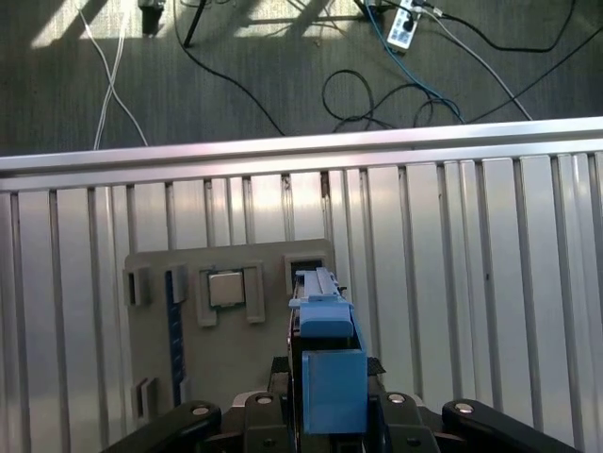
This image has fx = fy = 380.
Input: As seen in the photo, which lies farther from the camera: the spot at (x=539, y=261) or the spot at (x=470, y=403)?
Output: the spot at (x=539, y=261)
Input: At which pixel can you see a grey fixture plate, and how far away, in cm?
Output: (x=235, y=374), 37 centimeters
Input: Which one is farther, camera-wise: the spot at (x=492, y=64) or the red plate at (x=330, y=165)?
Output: red plate not visible
